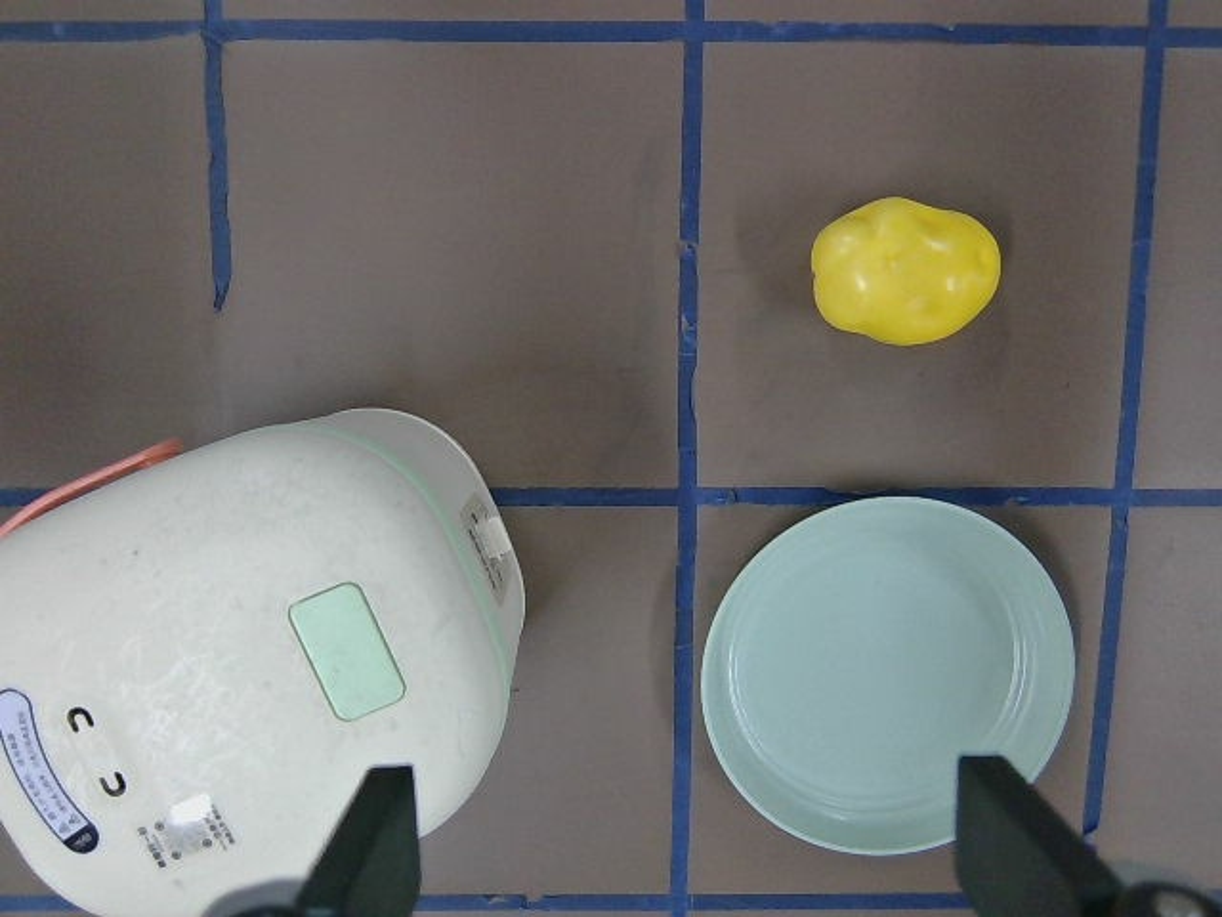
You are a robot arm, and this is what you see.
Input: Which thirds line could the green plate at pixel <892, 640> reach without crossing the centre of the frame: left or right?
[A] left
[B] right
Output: B
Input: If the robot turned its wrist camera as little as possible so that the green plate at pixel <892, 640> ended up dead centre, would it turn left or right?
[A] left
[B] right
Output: B
